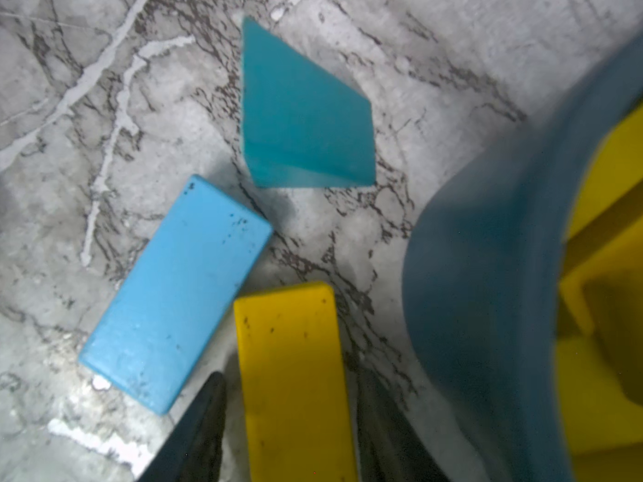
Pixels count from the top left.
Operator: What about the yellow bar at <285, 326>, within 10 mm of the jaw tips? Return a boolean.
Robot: False
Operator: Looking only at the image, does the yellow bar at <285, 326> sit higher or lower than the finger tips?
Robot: Higher
